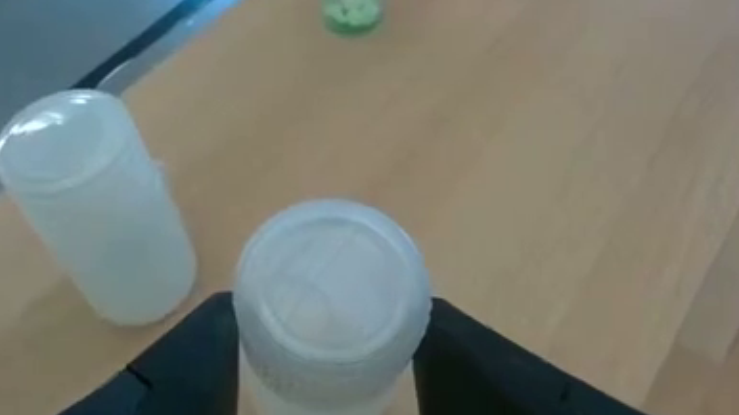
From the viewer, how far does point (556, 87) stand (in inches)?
8.85

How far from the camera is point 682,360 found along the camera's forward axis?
0.319 metres

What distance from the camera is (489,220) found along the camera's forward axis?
0.190 metres

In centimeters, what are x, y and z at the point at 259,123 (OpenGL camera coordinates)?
(-3.9, 3.0, -21.7)

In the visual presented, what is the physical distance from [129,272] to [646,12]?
0.209m

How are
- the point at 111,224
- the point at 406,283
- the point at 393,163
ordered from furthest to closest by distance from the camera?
the point at 393,163, the point at 111,224, the point at 406,283

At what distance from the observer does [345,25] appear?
247mm

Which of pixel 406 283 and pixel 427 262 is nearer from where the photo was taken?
pixel 406 283

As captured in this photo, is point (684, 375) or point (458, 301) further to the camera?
point (684, 375)

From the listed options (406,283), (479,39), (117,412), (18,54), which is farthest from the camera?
(18,54)

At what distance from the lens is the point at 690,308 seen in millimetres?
173

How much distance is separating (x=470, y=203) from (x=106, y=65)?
1831mm

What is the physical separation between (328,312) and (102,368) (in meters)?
0.098

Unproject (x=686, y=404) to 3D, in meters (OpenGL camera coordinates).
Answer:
(0.144, -0.091, -0.306)

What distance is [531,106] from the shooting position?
21.9cm

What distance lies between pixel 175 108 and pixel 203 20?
1819 millimetres

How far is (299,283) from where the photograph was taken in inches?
3.76

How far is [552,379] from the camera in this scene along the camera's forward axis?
7.6cm

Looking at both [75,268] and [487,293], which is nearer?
[75,268]

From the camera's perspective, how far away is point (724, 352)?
12.64 inches

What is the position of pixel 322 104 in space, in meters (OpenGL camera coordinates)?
(-0.018, 0.037, -0.223)

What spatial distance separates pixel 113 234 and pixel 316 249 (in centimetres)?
6.4

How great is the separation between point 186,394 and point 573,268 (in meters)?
0.136
